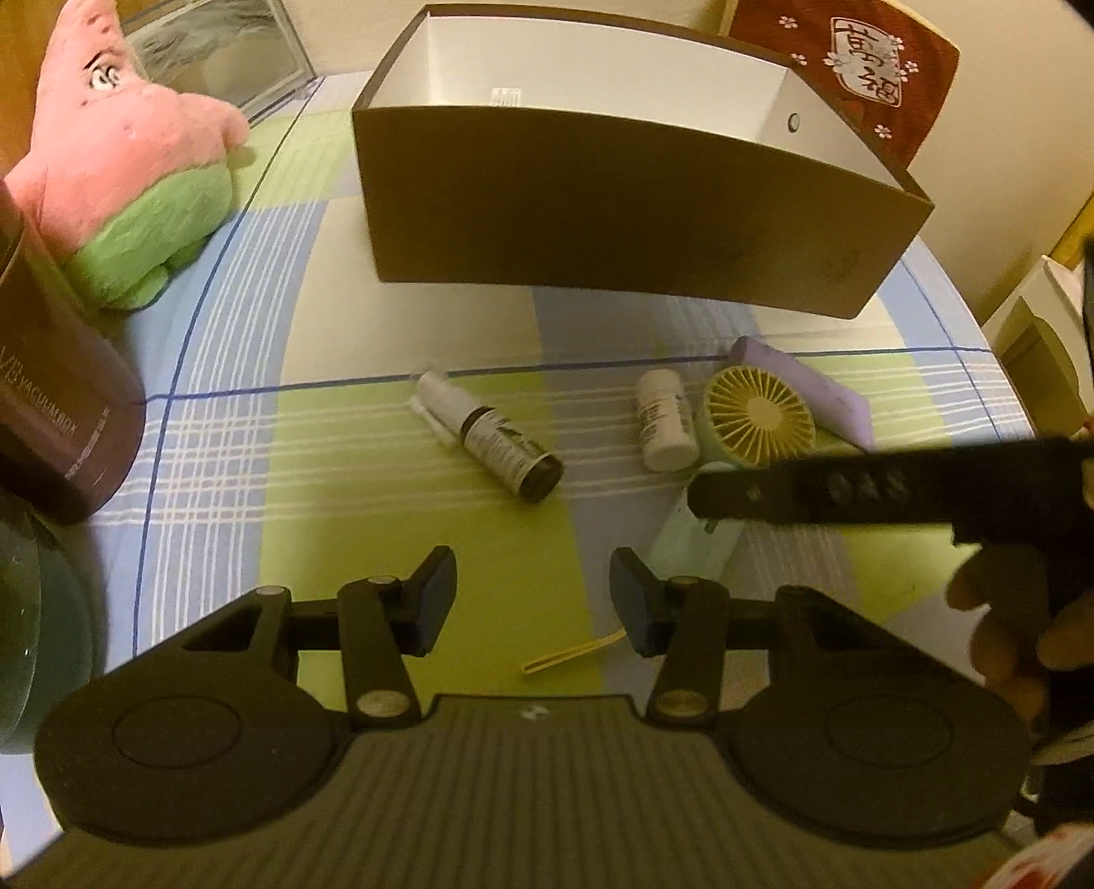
(1) How wide is the small spray bottle, for grasping purposes? Answer in meters.
Solution: 0.022 metres
(2) Looking at this photo, what's the depth of the small spray bottle? Answer in meters.
Solution: 0.220 metres
